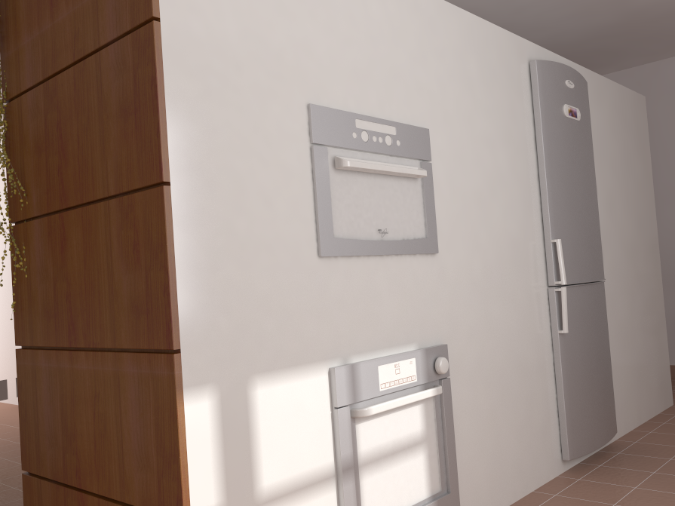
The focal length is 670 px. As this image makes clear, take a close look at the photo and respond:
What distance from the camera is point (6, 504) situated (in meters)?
3.17

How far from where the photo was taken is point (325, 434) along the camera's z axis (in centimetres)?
192

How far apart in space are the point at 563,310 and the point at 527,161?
69 centimetres

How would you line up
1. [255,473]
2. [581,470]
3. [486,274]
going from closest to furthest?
[255,473]
[486,274]
[581,470]

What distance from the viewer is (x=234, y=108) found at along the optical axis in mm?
1776

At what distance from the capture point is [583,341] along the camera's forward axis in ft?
10.3

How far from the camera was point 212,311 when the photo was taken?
5.47ft

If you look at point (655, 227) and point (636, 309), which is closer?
point (636, 309)

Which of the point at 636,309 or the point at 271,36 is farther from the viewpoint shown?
the point at 636,309

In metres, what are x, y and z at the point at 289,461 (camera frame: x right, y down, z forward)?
(-0.13, 0.57, 1.81)

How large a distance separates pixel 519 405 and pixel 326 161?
1429 millimetres

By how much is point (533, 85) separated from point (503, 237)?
0.80 meters

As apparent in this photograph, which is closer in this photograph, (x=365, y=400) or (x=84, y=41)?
(x=84, y=41)

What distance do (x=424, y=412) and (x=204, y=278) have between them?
3.28ft

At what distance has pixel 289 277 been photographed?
187cm

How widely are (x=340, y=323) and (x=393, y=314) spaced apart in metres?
0.26

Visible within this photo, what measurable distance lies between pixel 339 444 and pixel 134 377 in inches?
24.4

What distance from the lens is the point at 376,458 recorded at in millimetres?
2067

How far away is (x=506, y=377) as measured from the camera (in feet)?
8.91

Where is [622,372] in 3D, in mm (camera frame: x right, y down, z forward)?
(1565, 654, 3657)

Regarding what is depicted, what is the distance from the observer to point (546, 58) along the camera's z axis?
10.7 feet

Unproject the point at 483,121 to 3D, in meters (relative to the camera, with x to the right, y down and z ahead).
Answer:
(0.60, -0.54, 2.75)

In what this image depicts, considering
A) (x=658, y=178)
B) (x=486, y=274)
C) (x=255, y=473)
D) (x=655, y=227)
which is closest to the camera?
(x=255, y=473)
